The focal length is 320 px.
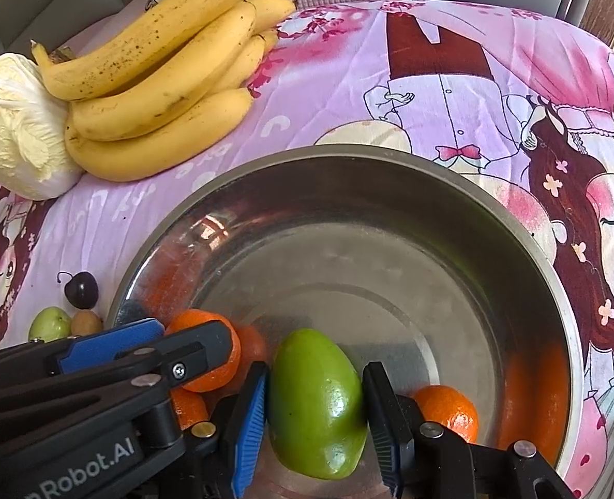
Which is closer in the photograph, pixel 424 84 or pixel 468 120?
pixel 468 120

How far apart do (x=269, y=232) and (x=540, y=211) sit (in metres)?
0.153

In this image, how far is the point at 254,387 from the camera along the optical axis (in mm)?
96

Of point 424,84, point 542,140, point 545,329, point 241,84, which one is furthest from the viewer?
point 241,84

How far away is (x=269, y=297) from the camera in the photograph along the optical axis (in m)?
0.167

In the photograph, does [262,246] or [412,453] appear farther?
[262,246]

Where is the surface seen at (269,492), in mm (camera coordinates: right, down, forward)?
(-21, 124, 129)

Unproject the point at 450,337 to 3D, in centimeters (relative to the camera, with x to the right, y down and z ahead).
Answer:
(6.9, 4.1, 13.6)

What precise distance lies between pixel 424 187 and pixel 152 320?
145 mm

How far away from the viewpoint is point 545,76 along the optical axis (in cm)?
17.4

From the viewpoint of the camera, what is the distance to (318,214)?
169 millimetres

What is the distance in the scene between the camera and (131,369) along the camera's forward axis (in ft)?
0.227

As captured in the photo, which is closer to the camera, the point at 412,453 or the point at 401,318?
the point at 412,453

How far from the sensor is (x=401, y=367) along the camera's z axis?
138 millimetres

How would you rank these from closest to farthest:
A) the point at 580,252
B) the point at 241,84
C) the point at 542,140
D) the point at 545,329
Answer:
the point at 545,329
the point at 580,252
the point at 542,140
the point at 241,84

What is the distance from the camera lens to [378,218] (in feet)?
0.525

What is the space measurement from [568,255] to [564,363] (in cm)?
6.7

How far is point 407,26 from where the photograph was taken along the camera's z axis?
0.228 m

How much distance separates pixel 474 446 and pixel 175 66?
253mm

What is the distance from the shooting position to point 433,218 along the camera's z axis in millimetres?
144

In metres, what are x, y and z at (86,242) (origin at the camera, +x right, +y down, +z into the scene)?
(-0.187, -0.012, 0.223)

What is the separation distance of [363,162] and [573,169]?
13.9 cm

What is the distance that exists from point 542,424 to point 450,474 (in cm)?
8.4
